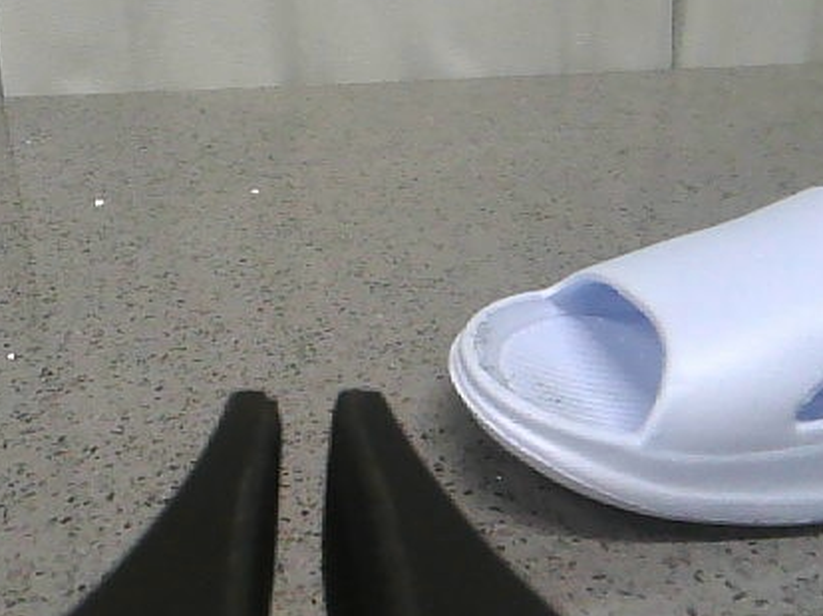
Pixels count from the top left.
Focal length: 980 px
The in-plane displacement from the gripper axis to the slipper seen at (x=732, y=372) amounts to 102 mm to the right and 52 mm down.
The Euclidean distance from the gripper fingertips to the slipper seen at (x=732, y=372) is 155 mm.
